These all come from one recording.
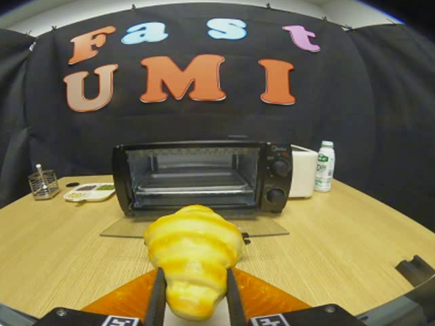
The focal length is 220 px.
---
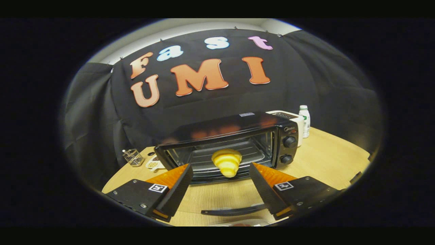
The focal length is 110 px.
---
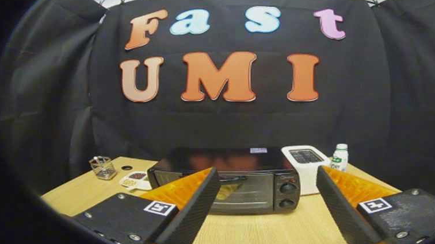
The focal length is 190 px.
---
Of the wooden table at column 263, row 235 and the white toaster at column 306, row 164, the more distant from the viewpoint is the white toaster.
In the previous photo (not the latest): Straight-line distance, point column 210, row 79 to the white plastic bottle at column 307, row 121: 672 mm.
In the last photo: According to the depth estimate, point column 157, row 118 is 1011 mm from the camera.
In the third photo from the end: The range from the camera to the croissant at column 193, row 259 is 125 mm.
